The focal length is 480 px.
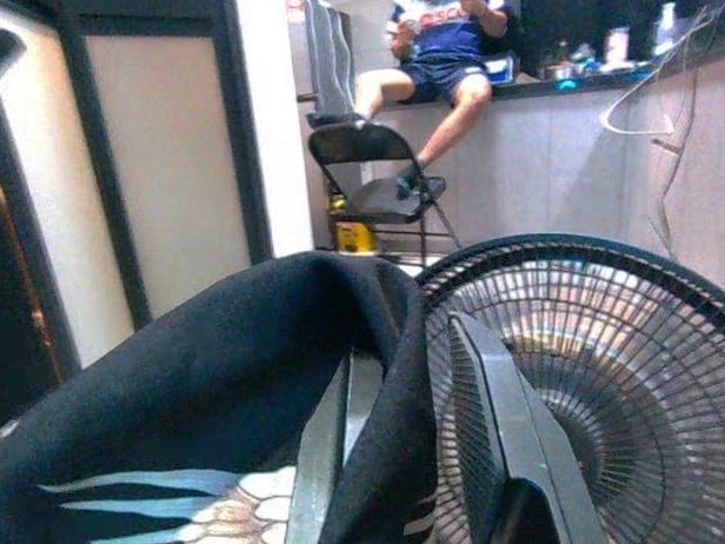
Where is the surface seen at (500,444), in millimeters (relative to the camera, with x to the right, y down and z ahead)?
(20, 25, 70)

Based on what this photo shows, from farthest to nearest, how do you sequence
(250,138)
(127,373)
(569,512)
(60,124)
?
1. (250,138)
2. (60,124)
3. (127,373)
4. (569,512)

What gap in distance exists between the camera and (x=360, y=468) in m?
0.07

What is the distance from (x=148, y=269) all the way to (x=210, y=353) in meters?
1.04

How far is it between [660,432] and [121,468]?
0.35 metres

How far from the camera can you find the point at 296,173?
4.185 feet

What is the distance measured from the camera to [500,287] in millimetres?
384

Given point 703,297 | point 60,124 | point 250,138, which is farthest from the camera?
point 250,138

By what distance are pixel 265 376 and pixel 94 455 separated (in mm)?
41

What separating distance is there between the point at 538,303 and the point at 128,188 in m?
0.90

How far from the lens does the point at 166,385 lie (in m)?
0.10

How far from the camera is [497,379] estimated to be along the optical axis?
7.8 centimetres

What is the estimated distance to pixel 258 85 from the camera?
1.12 meters

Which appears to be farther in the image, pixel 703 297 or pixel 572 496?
pixel 703 297

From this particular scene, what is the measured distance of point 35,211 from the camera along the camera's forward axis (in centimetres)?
76.1

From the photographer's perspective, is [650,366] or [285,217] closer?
[650,366]

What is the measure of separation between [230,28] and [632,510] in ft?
3.61

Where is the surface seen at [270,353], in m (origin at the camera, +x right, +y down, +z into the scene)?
(-0.020, 0.017, 0.102)

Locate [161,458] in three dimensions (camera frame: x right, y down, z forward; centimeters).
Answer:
(-4.2, 3.9, 10.0)

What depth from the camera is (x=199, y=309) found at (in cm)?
9.8

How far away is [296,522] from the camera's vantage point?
62 mm

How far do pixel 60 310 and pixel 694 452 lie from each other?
868 mm

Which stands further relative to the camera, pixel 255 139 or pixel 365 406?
pixel 255 139
